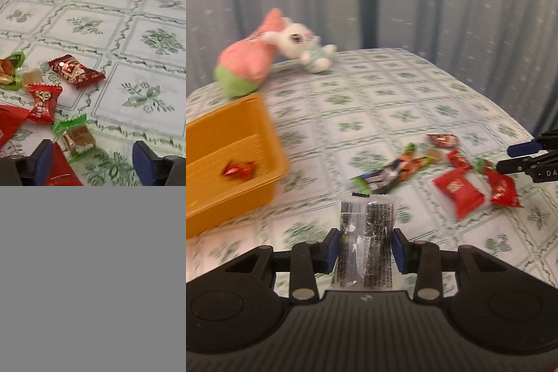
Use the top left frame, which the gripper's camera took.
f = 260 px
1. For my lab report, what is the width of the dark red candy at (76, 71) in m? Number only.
0.022
